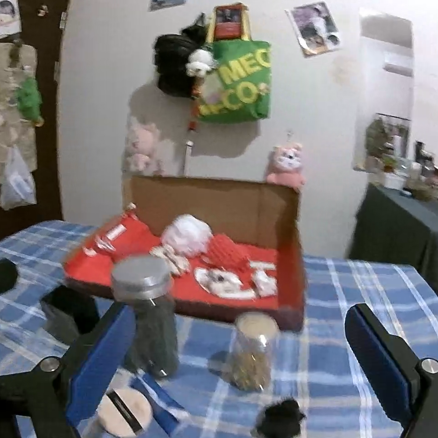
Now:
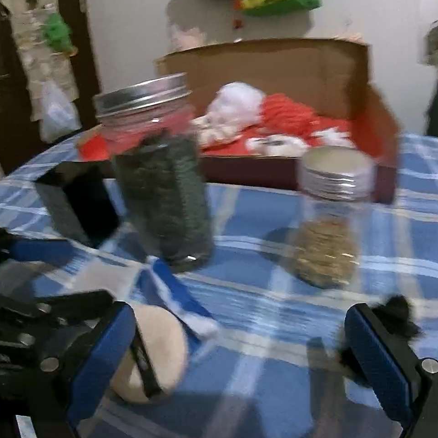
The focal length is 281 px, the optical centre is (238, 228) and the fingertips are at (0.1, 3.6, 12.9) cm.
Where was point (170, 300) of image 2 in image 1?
[158, 400]
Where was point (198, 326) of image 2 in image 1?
[177, 414]
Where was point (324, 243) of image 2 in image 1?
[248, 363]
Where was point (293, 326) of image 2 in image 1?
[231, 414]
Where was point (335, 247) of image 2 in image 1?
[256, 366]
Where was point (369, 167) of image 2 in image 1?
[276, 332]
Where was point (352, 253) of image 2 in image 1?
[266, 369]
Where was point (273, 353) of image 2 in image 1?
[220, 428]
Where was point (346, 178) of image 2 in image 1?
[262, 340]
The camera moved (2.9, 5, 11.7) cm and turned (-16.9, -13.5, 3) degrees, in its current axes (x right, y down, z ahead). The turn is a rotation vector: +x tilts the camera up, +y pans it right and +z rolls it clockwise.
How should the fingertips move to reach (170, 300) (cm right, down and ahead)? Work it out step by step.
Match in image 1: (158, 400)
Lens distortion: too large to triangulate
Depth ≈ 15.3 cm
Right of the camera ≈ -3.9 cm
Down from the camera ≈ 4.1 cm
From the fingertips = (right, down, depth) - fingertips = (-3.9, 4.1, 15.3) - (0.1, 3.6, 12.9) = (-4.0, 0.5, 2.4) cm
Between the fingers? no
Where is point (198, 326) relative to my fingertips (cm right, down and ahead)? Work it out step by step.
Match in image 1: (177, 414)
Lens distortion: too large to triangulate
Depth ≈ 13.4 cm
Right of the camera ≈ -2.0 cm
Down from the camera ≈ 4.9 cm
From the fingertips = (right, down, depth) - fingertips = (-2.0, 4.9, 13.4) - (0.1, 3.6, 12.9) = (-2.1, 1.3, 0.5) cm
Between the fingers? maybe
